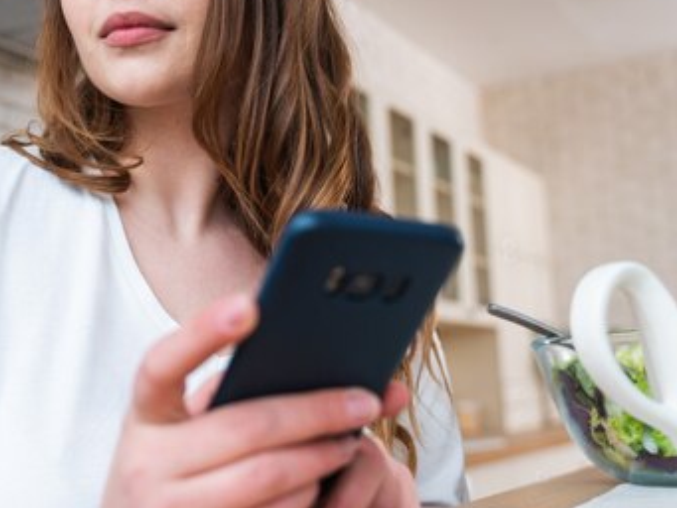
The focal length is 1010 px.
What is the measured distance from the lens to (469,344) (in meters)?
4.78

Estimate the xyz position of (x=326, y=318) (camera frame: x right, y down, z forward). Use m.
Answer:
(-0.01, 0.03, 0.44)

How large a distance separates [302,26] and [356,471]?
641mm

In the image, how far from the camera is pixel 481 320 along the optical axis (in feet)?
14.9

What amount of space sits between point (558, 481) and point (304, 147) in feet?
1.41

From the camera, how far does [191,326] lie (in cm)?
42

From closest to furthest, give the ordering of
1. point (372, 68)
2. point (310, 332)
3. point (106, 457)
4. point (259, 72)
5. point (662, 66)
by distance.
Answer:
point (310, 332) < point (106, 457) < point (259, 72) < point (372, 68) < point (662, 66)

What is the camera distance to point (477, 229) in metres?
4.87

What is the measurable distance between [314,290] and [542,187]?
5.34 meters

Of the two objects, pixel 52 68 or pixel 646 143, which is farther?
pixel 646 143

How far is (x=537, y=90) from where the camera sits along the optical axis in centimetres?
572

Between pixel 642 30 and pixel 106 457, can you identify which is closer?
pixel 106 457

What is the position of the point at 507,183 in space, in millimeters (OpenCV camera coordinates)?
(839, -355, 5141)

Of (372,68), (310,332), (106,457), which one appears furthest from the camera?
(372,68)

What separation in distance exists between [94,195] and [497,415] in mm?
3882

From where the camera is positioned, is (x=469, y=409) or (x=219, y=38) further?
(x=469, y=409)

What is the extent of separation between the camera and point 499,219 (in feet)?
16.4

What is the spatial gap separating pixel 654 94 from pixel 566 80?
47 centimetres

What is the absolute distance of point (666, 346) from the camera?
2.06 feet

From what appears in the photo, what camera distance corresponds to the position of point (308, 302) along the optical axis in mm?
428

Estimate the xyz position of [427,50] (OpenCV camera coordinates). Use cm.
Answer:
(45, -104, 517)

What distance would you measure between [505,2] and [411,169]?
96 cm

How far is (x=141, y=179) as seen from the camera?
3.44 ft
